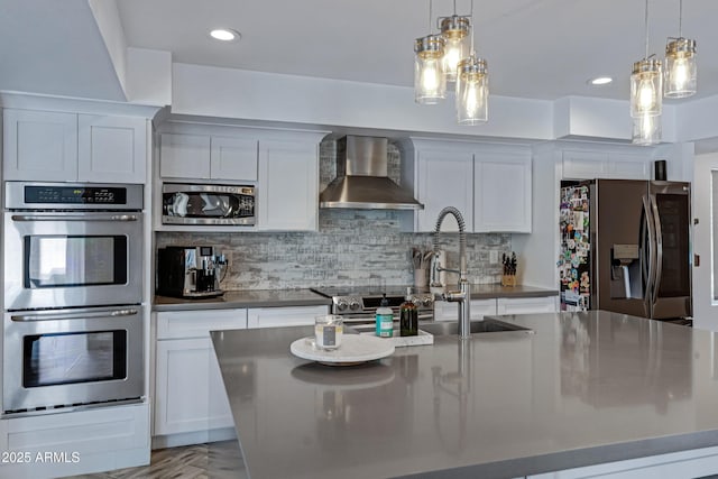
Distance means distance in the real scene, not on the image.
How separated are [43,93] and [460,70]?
2222mm

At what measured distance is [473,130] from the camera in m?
3.92

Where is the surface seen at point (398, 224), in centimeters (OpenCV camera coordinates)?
(34, -12, 438)

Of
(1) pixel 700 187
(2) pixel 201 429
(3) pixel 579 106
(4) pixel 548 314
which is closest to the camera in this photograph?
(4) pixel 548 314

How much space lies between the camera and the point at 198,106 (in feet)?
10.8

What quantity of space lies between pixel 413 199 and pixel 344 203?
0.58m

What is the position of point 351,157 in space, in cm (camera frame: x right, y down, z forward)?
(-6, -63, 396)

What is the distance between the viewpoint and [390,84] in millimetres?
3701

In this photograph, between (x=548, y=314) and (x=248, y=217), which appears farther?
(x=248, y=217)

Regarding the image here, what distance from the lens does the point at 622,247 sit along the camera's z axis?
393 cm

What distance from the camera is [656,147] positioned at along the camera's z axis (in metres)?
4.55

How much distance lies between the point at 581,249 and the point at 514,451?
3.33 meters

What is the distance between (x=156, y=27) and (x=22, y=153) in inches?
40.1

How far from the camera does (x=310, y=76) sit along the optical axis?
3.51 meters

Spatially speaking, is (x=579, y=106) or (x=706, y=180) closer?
(x=579, y=106)

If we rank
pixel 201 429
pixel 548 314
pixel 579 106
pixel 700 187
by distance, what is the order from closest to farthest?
pixel 548 314
pixel 201 429
pixel 579 106
pixel 700 187

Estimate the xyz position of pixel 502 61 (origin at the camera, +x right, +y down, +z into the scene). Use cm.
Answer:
(89, -111, 321)

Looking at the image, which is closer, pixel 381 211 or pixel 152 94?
pixel 152 94

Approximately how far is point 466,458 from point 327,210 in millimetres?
3295

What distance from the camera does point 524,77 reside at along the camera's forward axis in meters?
3.54

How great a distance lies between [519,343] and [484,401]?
779 mm

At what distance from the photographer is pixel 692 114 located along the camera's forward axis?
13.8ft

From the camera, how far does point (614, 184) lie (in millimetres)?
3945
